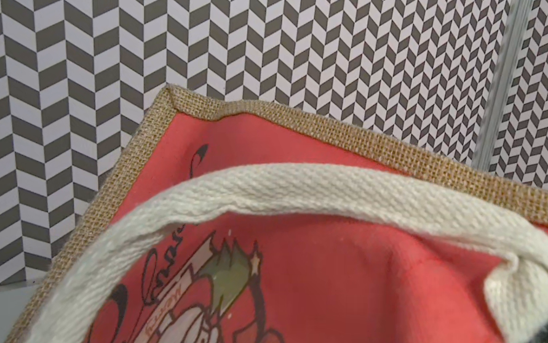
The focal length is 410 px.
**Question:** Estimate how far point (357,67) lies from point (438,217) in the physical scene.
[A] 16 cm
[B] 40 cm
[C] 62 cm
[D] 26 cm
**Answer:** [C] 62 cm

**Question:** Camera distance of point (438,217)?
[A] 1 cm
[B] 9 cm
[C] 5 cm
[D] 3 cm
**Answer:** [B] 9 cm

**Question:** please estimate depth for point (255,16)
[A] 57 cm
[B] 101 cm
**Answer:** [A] 57 cm

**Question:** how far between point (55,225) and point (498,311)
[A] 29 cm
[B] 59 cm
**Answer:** [B] 59 cm

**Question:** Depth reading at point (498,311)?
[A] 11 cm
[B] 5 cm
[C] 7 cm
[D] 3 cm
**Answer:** [C] 7 cm

